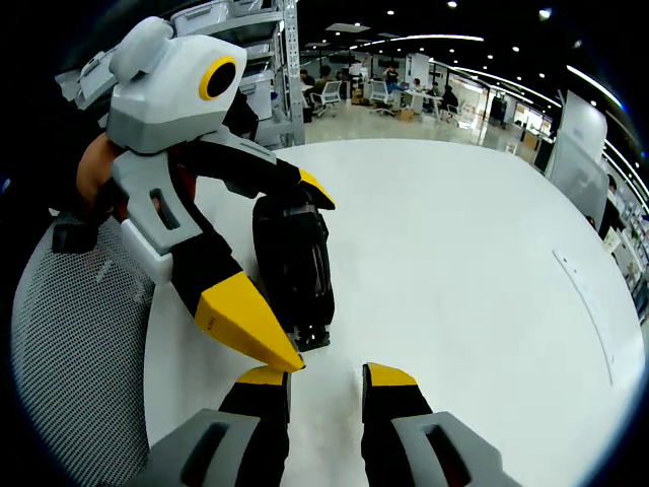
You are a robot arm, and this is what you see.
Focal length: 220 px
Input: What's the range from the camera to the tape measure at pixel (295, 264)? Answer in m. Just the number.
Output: 0.13
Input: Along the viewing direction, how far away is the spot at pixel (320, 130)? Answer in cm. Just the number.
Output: 276
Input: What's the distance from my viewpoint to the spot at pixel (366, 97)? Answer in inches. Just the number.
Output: 140
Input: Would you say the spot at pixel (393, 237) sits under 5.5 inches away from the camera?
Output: nope
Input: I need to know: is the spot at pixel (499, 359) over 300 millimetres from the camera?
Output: nope
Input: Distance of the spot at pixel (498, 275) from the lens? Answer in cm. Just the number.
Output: 19
